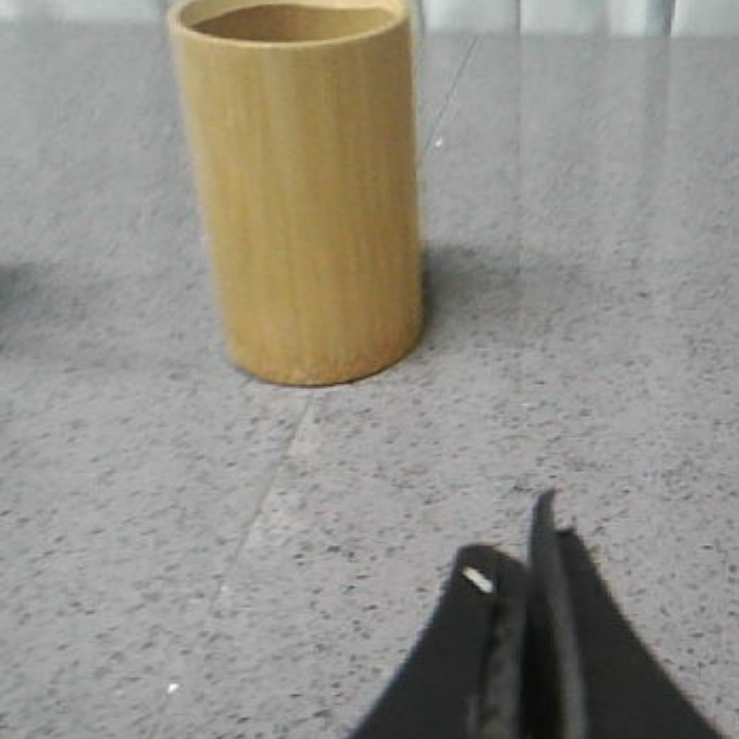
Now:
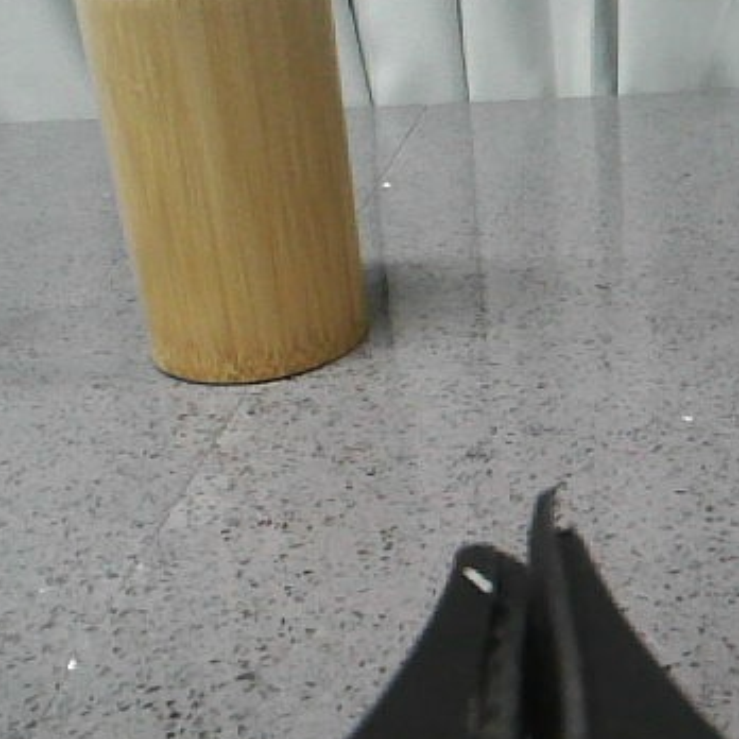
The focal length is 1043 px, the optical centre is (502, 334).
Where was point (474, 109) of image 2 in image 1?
[525, 45]
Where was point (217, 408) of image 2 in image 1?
[286, 413]
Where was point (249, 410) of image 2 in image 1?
[315, 418]
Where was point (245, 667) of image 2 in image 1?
[321, 704]
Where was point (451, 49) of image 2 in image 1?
out of view
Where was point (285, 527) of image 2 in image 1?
[351, 556]
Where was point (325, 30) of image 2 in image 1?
[402, 65]
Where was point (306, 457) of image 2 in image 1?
[369, 478]
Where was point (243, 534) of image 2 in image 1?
[314, 560]
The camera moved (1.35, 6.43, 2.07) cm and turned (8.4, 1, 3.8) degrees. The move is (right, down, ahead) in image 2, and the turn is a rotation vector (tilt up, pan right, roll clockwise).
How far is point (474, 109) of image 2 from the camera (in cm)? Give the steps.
Match in image 1: (525, 45)
Lens distortion: small
Without the rotation = (525, 45) rotated by (-8.4, -1, -3.8) degrees = (493, 204)
Disparity in y = 204 - 109 = 95 px
Pixels from centre = 204 - 334 = -130 px
Depth = (focal length * move down - pixels from centre * move ahead) / disparity = (1043 * 6.43 - (-130) * 2.07) / 95 = (6706.49 - (-269.1)) / 95 = 6975.59 / 95 = 73.4 cm
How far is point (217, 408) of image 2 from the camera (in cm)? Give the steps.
Match in image 1: (286, 413)
Lens distortion: small
Without the rotation = (286, 413) rotated by (-8.4, -1, -3.8) degrees = (273, 585)
Disparity in y = 585 - 408 = 177 px
Pixels from centre = 585 - 334 = 251 px
Depth = (focal length * move down - pixels from centre * move ahead) / disparity = (1043 * 6.43 - 251 * 2.07) / 177 = (6706.49 - 519.57) / 177 = 6186.92 / 177 = 35.0 cm
